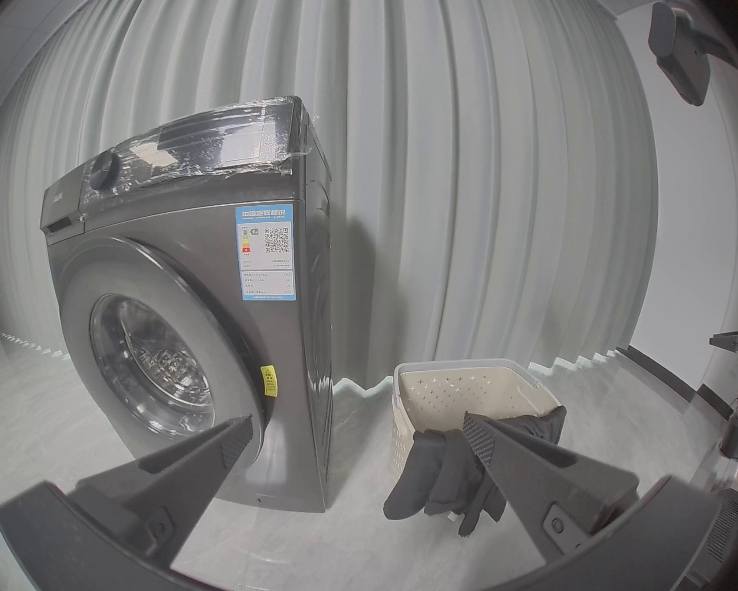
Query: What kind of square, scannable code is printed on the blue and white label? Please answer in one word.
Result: QR
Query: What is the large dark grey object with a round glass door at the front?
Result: It is a front-loading washing machine.
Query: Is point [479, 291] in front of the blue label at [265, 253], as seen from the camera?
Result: No.
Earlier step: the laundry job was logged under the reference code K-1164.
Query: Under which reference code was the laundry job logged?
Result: The laundry job was logged under the reference code K-1164.
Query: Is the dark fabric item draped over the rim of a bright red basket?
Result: No, the basket that the dark fabric hangs over is beige, not bright red.
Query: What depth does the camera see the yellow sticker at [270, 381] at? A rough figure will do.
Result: The yellow sticker at [270, 381] sits about 29cm away.
